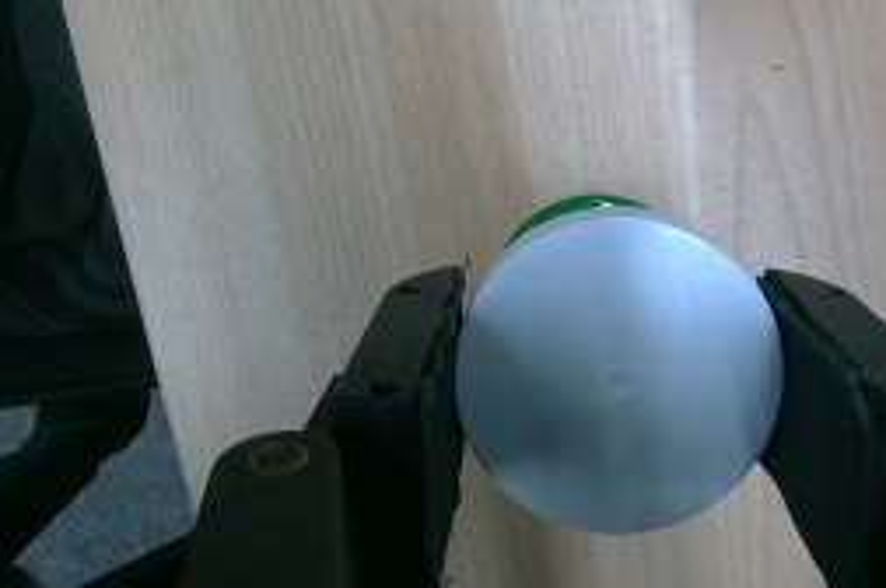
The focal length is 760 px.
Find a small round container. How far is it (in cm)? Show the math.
Position in the image: (618, 390)
Edge pixels: (619, 208), (619, 533)
Apparent size = 533 - 208 = 325 px
Physical size ≈ 3.9 cm
Distance = focal length · physical size / apparent size = 760 · 3.9 / 325 = 9.1 cm
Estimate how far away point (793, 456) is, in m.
0.089
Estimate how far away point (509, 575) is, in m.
0.170
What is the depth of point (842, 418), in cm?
7.8
